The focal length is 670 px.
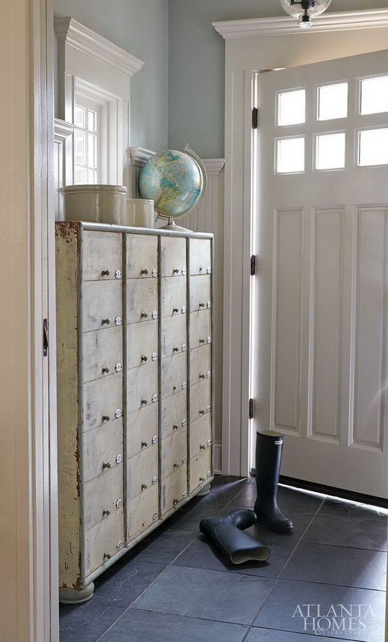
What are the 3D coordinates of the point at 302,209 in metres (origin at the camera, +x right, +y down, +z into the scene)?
(0.66, -0.68, 4.06)

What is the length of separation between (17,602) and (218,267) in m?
2.78

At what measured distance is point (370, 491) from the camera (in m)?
3.89

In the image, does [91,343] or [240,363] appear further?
[240,363]

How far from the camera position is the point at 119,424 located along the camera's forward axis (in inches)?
115

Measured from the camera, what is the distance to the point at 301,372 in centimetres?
412

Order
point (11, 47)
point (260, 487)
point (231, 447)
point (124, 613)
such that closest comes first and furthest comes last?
point (11, 47)
point (124, 613)
point (260, 487)
point (231, 447)

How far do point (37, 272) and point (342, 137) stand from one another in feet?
8.42

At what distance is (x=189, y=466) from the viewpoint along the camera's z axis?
3.69m

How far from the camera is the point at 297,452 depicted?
13.7 feet

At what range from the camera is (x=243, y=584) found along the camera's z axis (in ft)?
9.43

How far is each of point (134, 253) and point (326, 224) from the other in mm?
1483

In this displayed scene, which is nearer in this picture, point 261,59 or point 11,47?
point 11,47

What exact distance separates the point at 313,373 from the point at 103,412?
170 cm

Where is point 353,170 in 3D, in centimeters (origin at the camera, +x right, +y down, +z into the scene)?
(93, -87, 386)

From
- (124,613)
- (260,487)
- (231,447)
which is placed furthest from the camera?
(231,447)

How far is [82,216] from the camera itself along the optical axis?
2904 mm

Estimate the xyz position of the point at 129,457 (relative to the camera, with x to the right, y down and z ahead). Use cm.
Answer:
(-29, 61, 300)

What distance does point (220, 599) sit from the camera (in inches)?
108

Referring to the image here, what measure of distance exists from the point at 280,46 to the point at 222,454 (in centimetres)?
259

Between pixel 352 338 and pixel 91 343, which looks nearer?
pixel 91 343

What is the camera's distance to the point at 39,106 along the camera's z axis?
1.88 metres

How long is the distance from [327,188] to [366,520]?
1.91 metres
